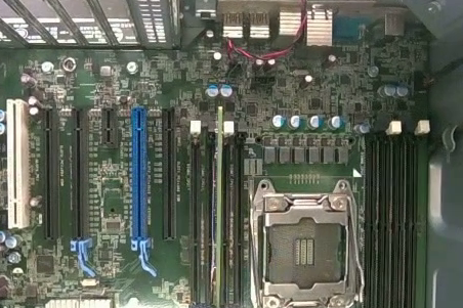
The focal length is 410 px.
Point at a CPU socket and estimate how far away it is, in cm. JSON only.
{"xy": [306, 268], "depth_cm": 28.6}
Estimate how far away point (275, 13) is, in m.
0.26
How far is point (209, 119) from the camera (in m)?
0.28
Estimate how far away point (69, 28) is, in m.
0.24
